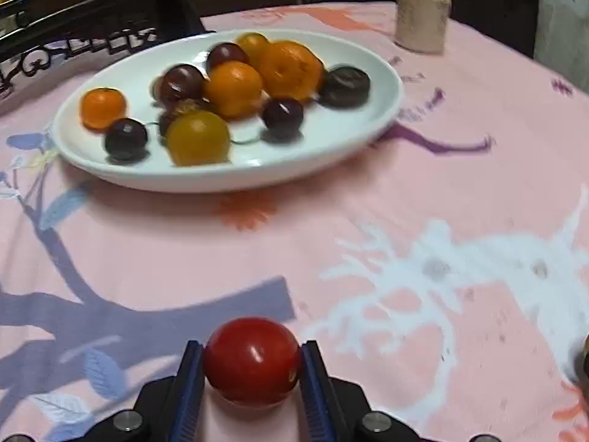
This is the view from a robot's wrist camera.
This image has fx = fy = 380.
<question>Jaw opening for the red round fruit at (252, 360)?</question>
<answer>roughly 3.1 centimetres</answer>
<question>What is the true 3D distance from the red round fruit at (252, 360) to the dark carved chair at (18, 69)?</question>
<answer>roughly 40.1 centimetres</answer>
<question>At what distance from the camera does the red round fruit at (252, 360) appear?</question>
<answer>roughly 11.0 centimetres</answer>
